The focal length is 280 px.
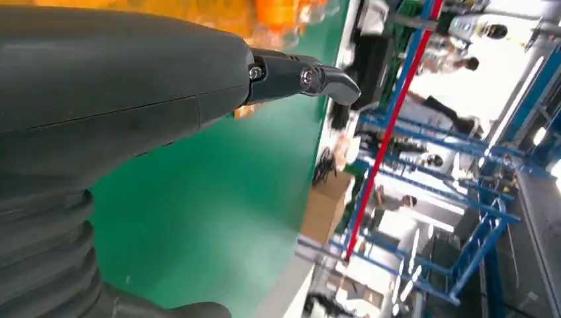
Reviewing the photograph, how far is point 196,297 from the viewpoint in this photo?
0.518 metres

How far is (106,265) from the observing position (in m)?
0.306

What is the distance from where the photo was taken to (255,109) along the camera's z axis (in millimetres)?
474
